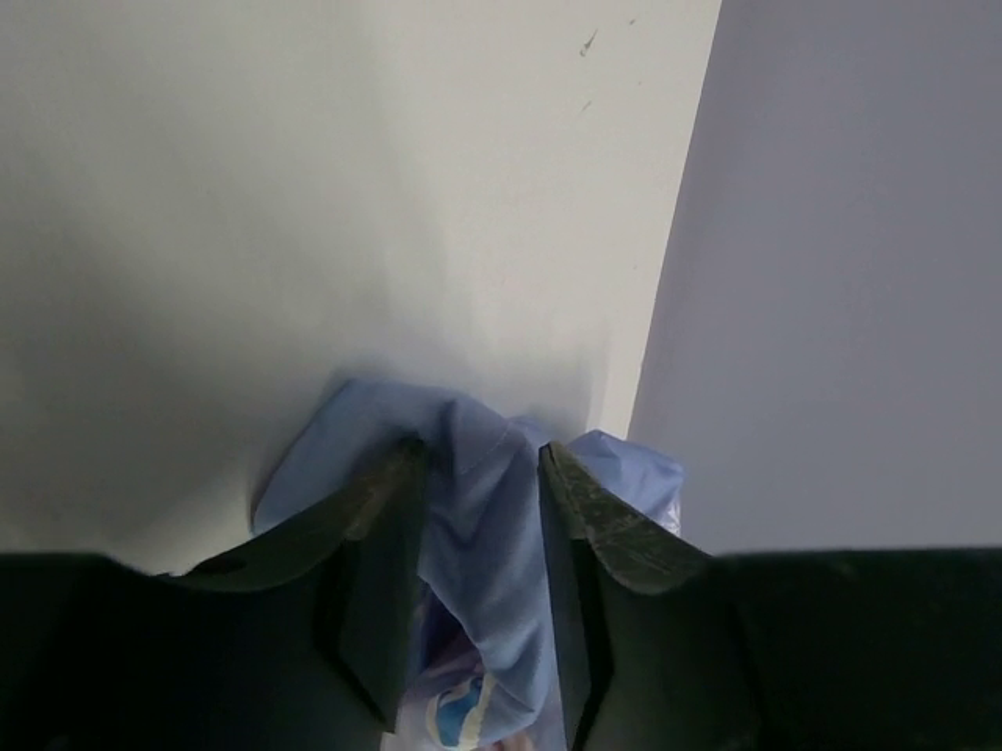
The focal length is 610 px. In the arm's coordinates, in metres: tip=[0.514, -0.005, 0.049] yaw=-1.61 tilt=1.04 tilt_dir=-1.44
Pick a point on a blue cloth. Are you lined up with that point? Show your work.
Blue cloth: pixel (478, 548)
Spot straight below the gripper: (454, 439)
Error right in the image ≈ -0.011 m, after correcting for the viewing angle (in raw pixels, the point is right of the landing spot)
Error up in the image ≈ -0.023 m
Image right, in the arm's axes = (cos(yaw), sin(yaw)) = (cos(-1.61), sin(-1.61)) = (-0.039, -0.999)
Image up, in the arm's axes = (-sin(yaw), cos(yaw)) = (0.999, -0.039)
Move = error right * image right + error up * image up = -0.011 * (-0.039, -0.999) + (-0.023) * (0.999, -0.039) = (-0.023, 0.012) m
New position = tip + move = (0.514, -0.005) + (-0.023, 0.012) = (0.491, 0.007) m
Length of the move = sqrt((-0.023)^2 + 0.012^2) = 0.026 m
Lined up (within 0.02 m)? 0.026 >= 0.02, so no
